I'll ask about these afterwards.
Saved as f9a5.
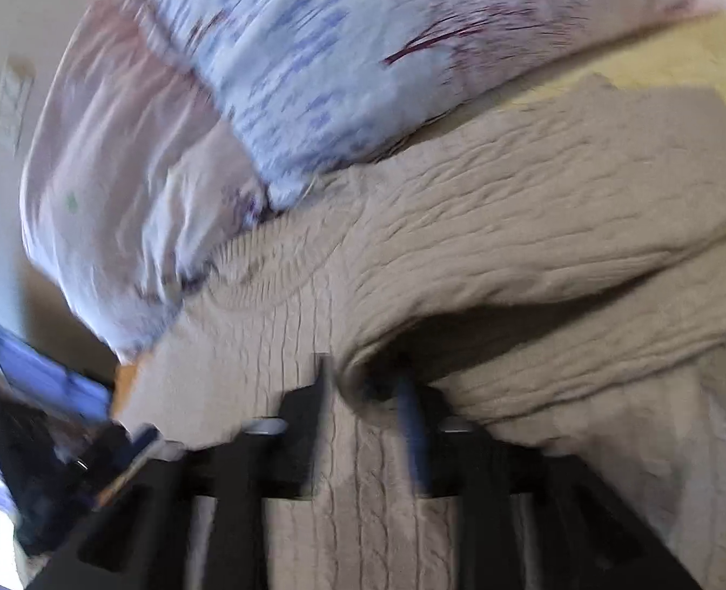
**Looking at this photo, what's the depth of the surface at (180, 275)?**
about 14.0 inches

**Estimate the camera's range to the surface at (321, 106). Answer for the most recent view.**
about 7.9 inches

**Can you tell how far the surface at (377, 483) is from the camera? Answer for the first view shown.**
about 5.1 inches

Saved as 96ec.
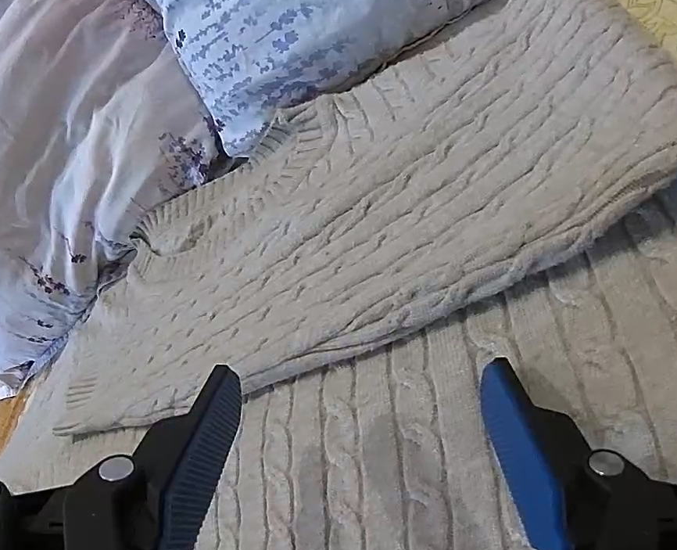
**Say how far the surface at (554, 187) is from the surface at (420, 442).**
about 3.3 inches

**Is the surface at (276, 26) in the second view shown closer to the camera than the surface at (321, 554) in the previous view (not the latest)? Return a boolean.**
false

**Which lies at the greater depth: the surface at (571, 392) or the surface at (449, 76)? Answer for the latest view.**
the surface at (449, 76)

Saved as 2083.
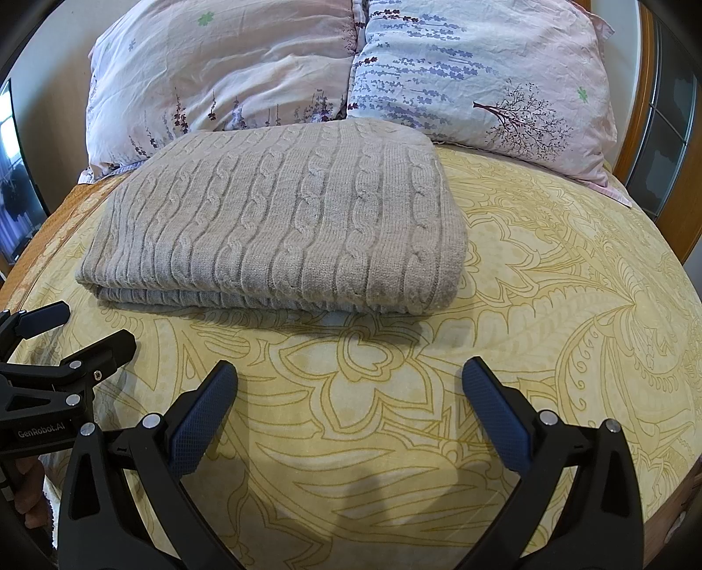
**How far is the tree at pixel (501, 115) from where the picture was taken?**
about 9.2 inches

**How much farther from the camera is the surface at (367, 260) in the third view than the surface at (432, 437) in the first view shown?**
1.1 inches

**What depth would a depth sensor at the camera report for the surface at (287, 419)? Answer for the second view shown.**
about 6.7 inches

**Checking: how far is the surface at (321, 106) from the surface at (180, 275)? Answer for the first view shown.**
about 10.5 inches

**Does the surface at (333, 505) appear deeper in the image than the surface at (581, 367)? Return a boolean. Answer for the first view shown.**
true

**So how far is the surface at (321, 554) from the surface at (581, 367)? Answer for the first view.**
about 5.6 inches

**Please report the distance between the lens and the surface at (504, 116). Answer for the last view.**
about 9.2 inches

